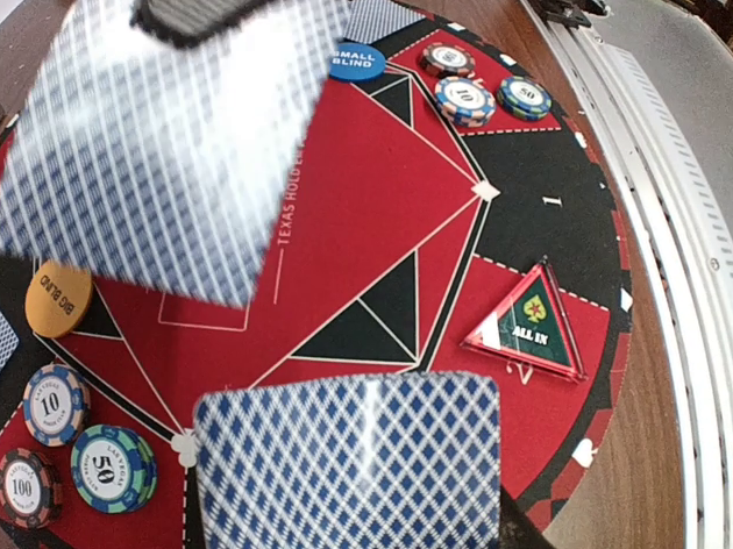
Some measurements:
Let me know whether the orange big-blind disc at 58,300 is farther from the camera than 9 cm. Write 1 for yes and 0 for no.
Answer: 1
Of the surface at 529,371 and the blue small-blind disc at 356,59, which sits deeper in the scene?
Answer: That would be the blue small-blind disc at 356,59.
Which sits in front relative to the camera, the surface at 91,397 or the surface at 680,353?
Answer: It's the surface at 91,397.
The surface at 294,287 vs the surface at 381,156: is the first one farther from the camera? Write 1 for yes and 0 for no.
Answer: 0
What depth would a depth sensor at the camera report for the surface at 610,415?
Answer: The surface at 610,415 sits about 16.8 cm away.
At what distance from the camera does the surface at 393,435 appear?
Answer: Estimated at 6.1 cm.
Distance between the blue small-blind disc at 356,59 and the orange big-blind disc at 58,300 please
Answer: Close to 24.7 cm.
